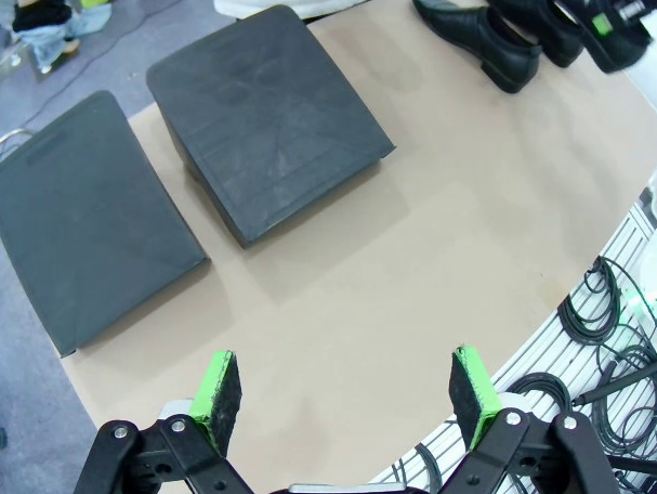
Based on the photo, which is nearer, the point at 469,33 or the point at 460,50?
the point at 469,33

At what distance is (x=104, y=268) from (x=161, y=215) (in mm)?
89

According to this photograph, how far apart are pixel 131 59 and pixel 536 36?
1878mm

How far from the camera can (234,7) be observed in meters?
0.594

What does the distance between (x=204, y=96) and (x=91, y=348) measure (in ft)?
1.126

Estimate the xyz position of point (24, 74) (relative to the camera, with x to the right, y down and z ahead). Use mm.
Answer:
(-1790, -1016, 1623)

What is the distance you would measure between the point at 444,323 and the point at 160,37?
201.5 centimetres

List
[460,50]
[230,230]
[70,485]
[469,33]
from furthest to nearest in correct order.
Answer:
1. [70,485]
2. [460,50]
3. [469,33]
4. [230,230]

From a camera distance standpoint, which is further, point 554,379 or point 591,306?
point 591,306

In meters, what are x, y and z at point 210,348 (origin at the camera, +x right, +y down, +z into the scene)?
(-0.141, 0.120, 0.441)

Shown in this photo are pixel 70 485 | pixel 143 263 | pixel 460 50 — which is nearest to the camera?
pixel 143 263

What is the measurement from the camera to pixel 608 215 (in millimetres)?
538

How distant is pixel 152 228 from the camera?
40.0 cm

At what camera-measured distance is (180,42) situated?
1.710m

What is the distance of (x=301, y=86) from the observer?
0.449 meters

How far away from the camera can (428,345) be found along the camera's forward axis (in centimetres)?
46.0

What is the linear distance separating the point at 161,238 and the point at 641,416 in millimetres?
930

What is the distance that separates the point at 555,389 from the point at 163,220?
0.672m

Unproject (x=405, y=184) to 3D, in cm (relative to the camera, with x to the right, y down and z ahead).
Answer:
(10.4, -8.5, 52.1)

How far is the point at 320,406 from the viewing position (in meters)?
0.431

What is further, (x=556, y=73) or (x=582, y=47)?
(x=556, y=73)

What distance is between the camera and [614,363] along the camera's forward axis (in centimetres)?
59.9

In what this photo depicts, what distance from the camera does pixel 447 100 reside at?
0.571 metres
